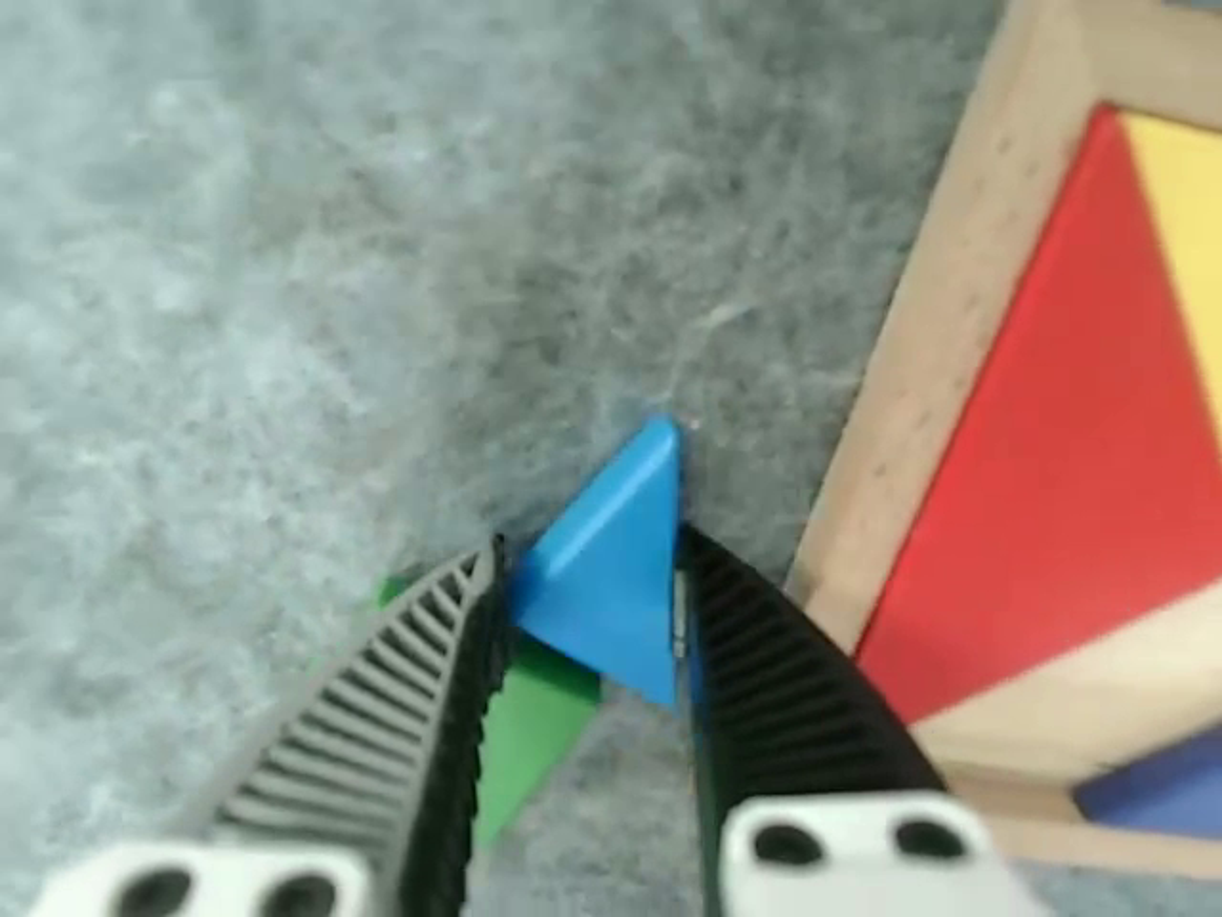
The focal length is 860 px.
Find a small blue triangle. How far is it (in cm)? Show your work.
Pixel: (592, 587)
Edge pixels: (525, 556), (673, 560)
Size in the image = sqrt((673 - 525)^2 + (560 - 556)^2) = 148 px
Real size: about 1.9 cm
Distance = focal length * real size / size in the image = 860 * 1.9 / 148 = 11.0 cm
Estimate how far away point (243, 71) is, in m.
0.083
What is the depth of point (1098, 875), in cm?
14.4
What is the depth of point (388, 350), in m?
0.099
